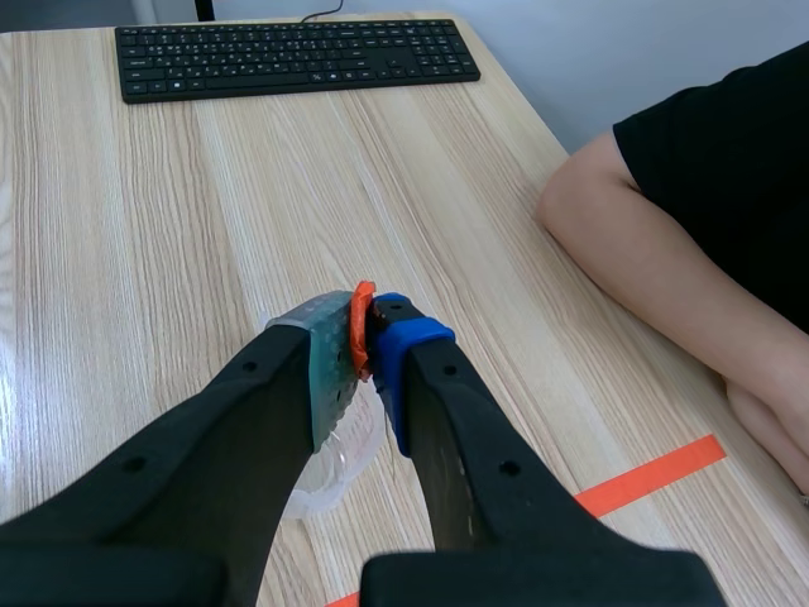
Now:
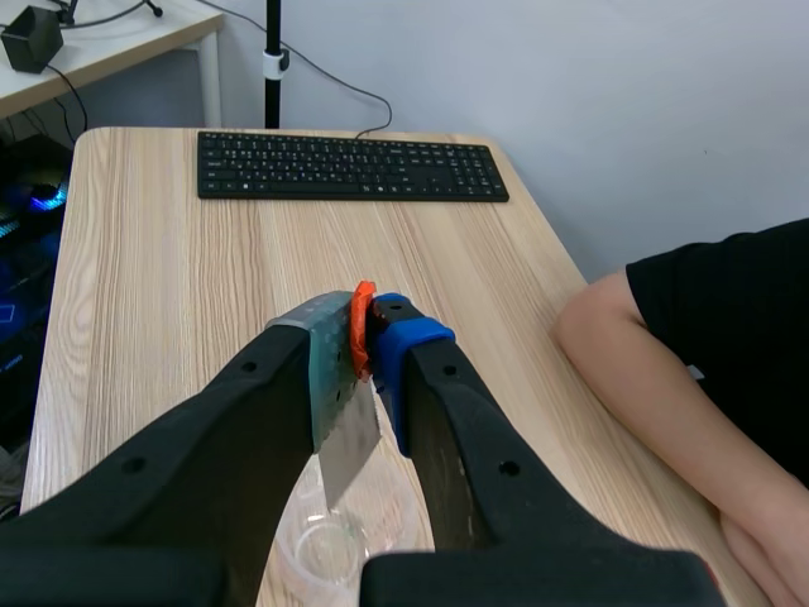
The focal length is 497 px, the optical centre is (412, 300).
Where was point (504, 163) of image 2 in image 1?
[473, 37]
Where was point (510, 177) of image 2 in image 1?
[479, 52]
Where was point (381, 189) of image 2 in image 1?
[333, 76]
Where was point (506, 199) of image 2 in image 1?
[477, 76]
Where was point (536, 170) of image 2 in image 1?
[510, 45]
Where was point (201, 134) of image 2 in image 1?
[119, 30]
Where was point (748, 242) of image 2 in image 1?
[749, 78]
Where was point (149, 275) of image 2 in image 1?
[75, 190]
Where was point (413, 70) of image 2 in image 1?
out of view
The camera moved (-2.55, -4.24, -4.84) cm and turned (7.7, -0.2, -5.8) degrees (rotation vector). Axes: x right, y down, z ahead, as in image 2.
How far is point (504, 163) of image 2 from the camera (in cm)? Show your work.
Same point in image 1: (473, 37)
Lens distortion: small
Corrected for the turn = (473, 37) rotated by (-7.7, 0.2, 5.8) degrees = (493, 124)
Parallax in y = 124 - 163 = -39 px
Pixels from centre = 124 - 300 = -176 px
Depth = (focal length * move down - pixels from centre * move ahead) / parallax = (497 * (-4.24) - (-176) * (-4.84)) / (-39) = (-2107.28 - 851.84) / (-39) = -2959.12 / (-39) = 75.9 cm
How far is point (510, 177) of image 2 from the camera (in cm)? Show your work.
Same point in image 1: (479, 52)
Lens distortion: small
Corrected for the turn = (479, 52) rotated by (-7.7, 0.2, 5.8) degrees = (497, 138)
Parallax in y = 138 - 177 = -39 px
Pixels from centre = 138 - 300 = -162 px
Depth = (focal length * move down - pixels from centre * move ahead) / parallax = (497 * (-4.24) - (-162) * (-4.84)) / (-39) = (-2107.28 - 784.08) / (-39) = -2891.36 / (-39) = 74.1 cm
